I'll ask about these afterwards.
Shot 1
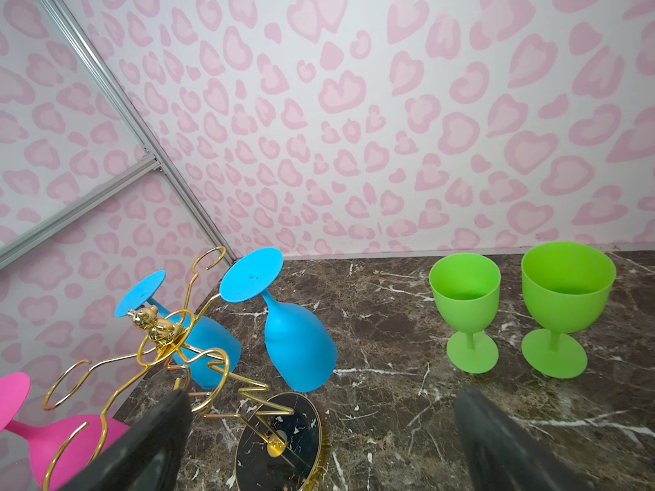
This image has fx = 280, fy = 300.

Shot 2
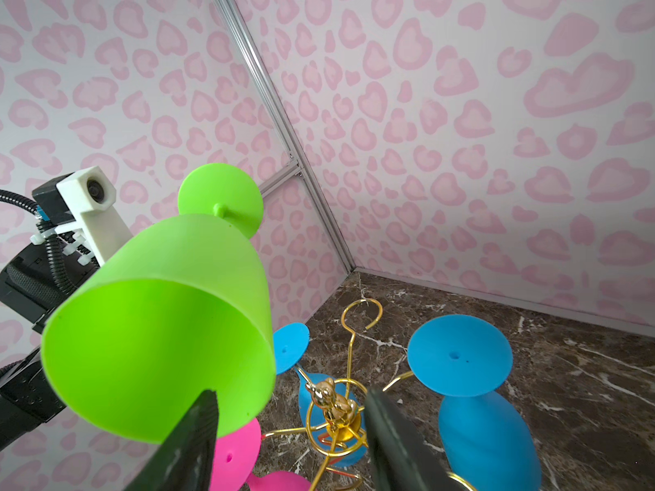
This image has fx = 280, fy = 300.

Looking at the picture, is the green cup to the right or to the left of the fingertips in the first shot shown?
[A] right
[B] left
A
